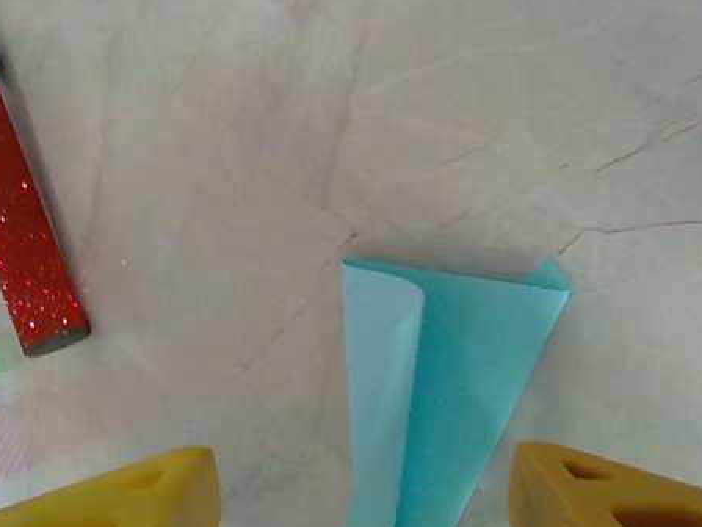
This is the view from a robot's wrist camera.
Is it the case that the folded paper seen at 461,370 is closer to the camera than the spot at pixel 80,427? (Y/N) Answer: Y
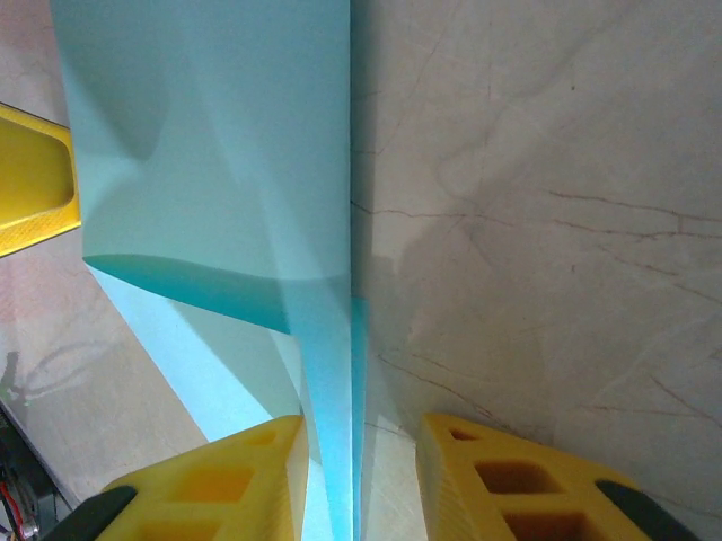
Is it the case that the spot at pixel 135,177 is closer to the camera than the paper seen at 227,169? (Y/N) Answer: N
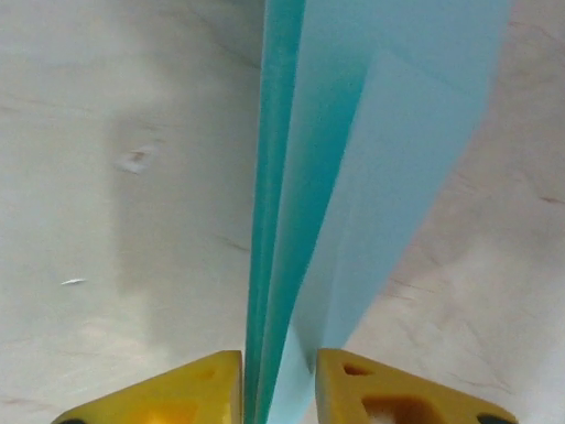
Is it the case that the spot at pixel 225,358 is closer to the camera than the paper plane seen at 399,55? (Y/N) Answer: Y
